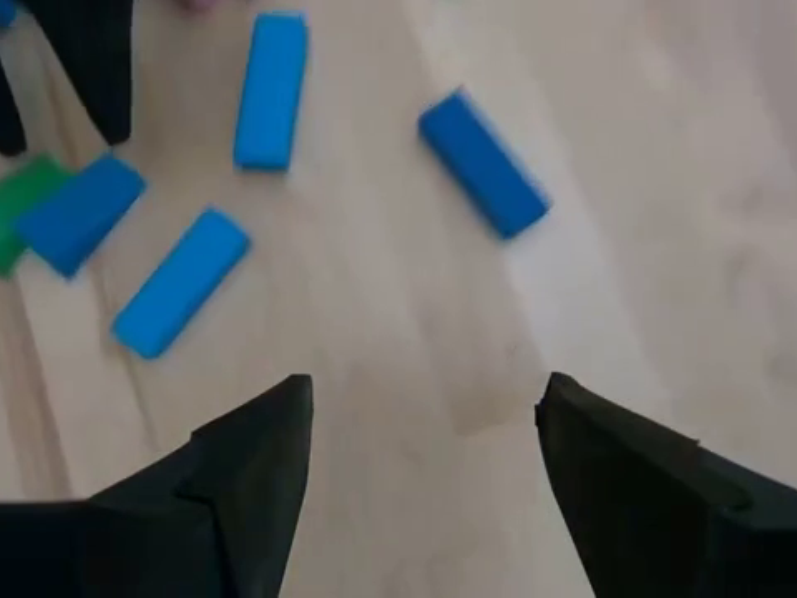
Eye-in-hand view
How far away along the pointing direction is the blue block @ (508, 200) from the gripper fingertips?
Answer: about 0.151 m
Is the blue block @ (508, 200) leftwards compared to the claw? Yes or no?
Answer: no
